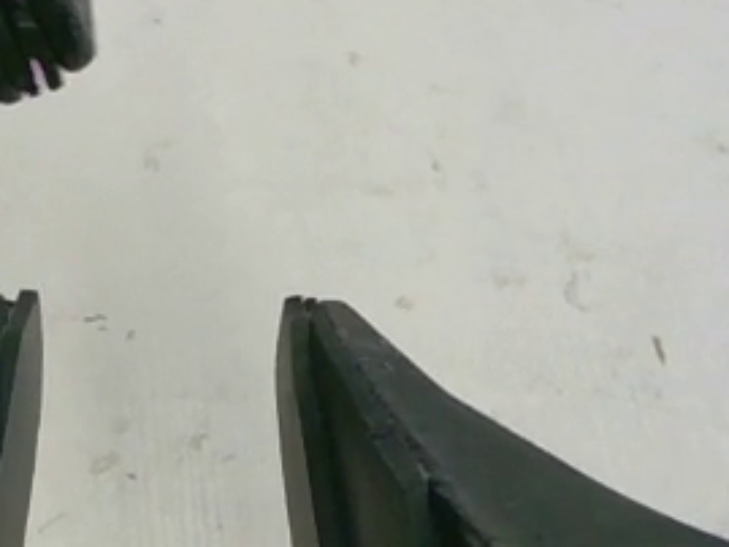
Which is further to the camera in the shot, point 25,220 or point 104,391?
point 25,220

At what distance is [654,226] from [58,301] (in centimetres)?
27.3

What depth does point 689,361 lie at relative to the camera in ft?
1.73

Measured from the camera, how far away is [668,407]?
20.22 inches

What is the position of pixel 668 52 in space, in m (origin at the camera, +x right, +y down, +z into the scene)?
(0.152, -0.114, 0.625)

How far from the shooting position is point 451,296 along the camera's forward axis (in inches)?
20.39

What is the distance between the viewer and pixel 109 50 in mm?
547

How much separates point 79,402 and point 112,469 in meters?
0.03

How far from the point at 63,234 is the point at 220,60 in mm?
124

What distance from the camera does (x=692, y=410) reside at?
51.5 centimetres

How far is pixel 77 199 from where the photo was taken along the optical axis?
500 millimetres

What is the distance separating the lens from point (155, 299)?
19.03 inches

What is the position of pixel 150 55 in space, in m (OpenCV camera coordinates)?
(-0.103, -0.104, 0.550)

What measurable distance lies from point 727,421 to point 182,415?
225mm

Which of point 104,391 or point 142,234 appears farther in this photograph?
point 142,234

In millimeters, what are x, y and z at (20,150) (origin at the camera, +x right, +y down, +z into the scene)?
(-154, -54, 507)

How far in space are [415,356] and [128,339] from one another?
0.389 feet

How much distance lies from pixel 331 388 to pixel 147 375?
0.36 m

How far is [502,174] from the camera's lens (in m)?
0.56

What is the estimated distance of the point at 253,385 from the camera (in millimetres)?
475
